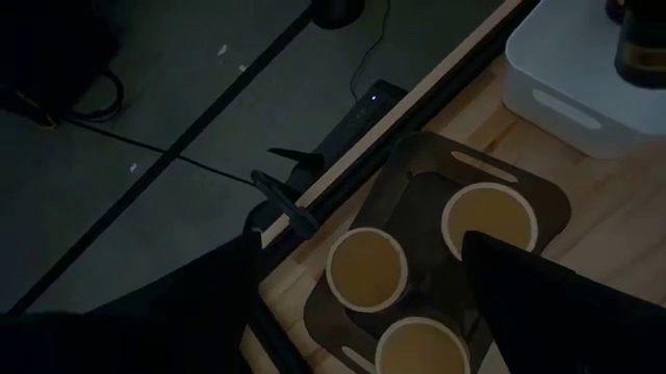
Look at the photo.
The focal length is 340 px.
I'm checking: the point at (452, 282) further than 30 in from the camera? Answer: no
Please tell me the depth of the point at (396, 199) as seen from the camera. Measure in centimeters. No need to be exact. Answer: It's 35 cm away.
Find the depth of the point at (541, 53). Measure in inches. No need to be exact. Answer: That's 13 in.
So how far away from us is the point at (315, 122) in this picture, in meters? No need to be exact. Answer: Roughly 1.39 m from the viewpoint.
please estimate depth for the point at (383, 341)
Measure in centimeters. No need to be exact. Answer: It's about 22 cm away.
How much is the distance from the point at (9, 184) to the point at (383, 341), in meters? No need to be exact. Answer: Approximately 2.48 m.
